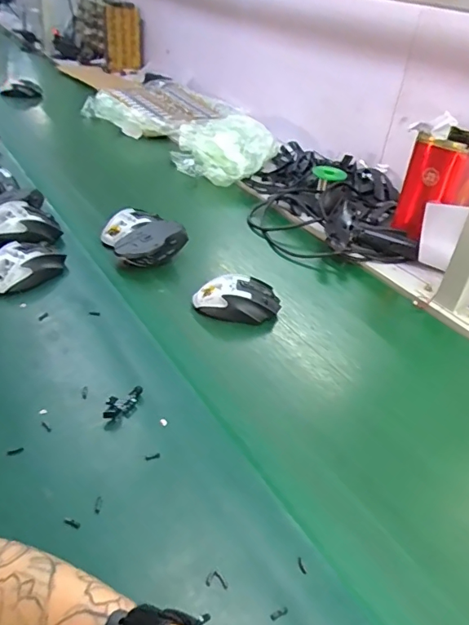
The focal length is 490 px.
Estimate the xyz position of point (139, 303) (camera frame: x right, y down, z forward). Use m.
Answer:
(-0.129, -0.013, 0.674)

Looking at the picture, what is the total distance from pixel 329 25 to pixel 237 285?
0.851 m

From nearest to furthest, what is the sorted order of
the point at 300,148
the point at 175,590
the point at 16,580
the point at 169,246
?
the point at 16,580 → the point at 175,590 → the point at 169,246 → the point at 300,148

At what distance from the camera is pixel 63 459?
0.458m

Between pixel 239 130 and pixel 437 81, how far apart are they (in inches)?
16.35

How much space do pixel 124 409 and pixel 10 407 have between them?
0.364 feet

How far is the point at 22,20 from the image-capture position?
7.041 ft

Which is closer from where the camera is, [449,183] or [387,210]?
[449,183]

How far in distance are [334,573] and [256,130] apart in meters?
0.941

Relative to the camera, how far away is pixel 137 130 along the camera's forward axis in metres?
1.223

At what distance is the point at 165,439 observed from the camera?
48.8 cm

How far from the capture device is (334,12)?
1.151m

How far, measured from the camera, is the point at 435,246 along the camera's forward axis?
0.809 m

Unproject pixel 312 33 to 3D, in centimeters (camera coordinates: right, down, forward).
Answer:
(20.0, -71.5, 124.3)

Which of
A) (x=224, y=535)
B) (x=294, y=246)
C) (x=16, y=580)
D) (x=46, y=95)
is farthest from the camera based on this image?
(x=46, y=95)

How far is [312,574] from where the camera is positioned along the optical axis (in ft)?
1.299

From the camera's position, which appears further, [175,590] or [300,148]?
[300,148]

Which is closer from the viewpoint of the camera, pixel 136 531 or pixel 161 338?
pixel 136 531

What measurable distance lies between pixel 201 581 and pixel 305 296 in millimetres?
447

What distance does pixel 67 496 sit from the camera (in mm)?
428

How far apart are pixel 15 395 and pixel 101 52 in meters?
1.610

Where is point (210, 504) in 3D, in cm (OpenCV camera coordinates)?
(-2.1, 16.8, 43.6)

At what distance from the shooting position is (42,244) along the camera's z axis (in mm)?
694
